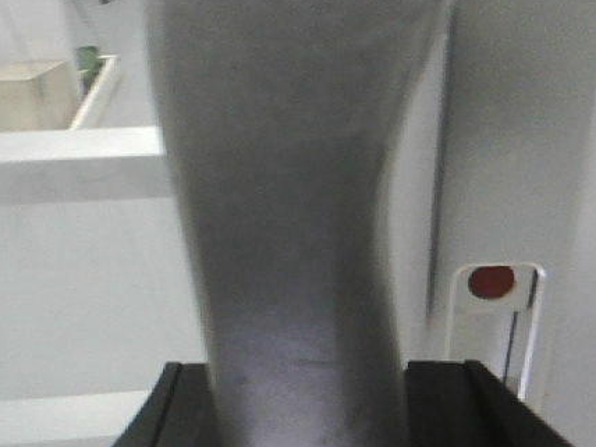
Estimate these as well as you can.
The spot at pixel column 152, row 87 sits 6.1 centimetres from the camera.
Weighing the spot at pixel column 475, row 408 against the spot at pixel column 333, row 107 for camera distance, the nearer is the spot at pixel column 333, row 107.
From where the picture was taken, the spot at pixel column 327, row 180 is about 6.2 centimetres away.
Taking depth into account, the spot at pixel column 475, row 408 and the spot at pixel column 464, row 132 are 11.0 centimetres apart.
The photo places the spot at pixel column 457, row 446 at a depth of 8.4 centimetres.
